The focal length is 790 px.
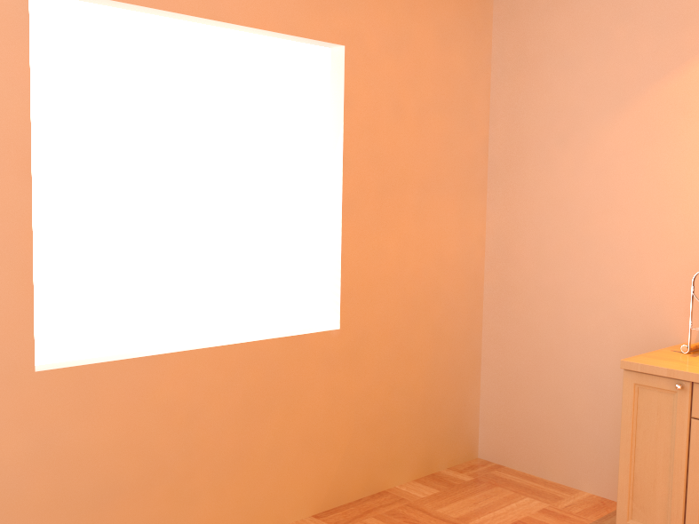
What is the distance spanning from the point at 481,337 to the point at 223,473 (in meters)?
1.85

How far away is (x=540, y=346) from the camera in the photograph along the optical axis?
171 inches

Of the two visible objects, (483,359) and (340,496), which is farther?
(483,359)

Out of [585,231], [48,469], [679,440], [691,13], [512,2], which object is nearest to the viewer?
[48,469]

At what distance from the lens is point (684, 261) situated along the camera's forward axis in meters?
3.74

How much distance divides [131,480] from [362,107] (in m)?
2.00

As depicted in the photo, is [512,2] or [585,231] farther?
[512,2]

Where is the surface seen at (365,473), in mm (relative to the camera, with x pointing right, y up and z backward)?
(83, -1090, -4050)

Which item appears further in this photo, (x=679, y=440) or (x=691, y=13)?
(x=691, y=13)

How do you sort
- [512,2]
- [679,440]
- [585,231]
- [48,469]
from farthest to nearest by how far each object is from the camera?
[512,2], [585,231], [679,440], [48,469]

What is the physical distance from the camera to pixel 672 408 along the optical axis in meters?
3.21

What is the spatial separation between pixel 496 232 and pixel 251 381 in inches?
70.3

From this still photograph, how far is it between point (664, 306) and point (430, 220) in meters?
1.26

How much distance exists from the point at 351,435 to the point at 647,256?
1.72 m

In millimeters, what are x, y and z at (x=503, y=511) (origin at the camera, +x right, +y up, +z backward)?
(765, -1240, -3914)

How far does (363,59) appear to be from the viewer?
151 inches

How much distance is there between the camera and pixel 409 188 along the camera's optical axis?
412 cm

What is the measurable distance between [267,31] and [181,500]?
2.04 metres

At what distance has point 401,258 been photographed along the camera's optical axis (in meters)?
4.12

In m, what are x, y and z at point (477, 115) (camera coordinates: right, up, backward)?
(0.72, 0.83, -4.46)

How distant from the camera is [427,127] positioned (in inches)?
164

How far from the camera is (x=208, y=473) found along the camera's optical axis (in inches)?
133

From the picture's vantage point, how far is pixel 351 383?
393cm
